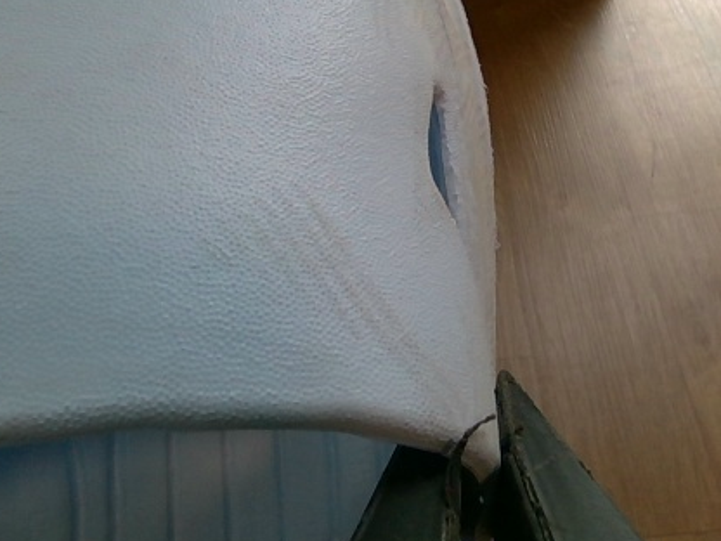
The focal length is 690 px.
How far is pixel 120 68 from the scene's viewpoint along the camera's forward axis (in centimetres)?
7.7

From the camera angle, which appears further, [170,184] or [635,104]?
[635,104]

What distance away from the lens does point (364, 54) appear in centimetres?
8.5

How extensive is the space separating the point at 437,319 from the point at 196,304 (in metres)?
0.028

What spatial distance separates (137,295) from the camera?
2.63 inches

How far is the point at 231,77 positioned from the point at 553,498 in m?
0.057

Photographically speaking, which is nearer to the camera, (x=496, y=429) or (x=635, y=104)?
(x=496, y=429)

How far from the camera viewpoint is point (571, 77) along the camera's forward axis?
66.3cm

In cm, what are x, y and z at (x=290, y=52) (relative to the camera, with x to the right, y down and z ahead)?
(-0.8, -2.5, 8.0)

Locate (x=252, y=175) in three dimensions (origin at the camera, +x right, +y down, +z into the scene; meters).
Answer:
(-0.011, -0.010, 0.071)

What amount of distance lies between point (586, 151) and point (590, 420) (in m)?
0.255

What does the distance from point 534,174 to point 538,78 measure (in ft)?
0.402

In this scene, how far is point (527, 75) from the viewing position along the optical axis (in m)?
0.671

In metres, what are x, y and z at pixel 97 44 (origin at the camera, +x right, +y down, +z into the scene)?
(-0.029, -0.025, 0.079)

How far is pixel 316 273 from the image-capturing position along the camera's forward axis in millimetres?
70

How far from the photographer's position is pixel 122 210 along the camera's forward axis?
69mm

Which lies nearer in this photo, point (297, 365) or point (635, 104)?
point (297, 365)

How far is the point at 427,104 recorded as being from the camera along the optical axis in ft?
0.295

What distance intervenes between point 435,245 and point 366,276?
0.014 m

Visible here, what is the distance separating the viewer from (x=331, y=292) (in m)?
0.070
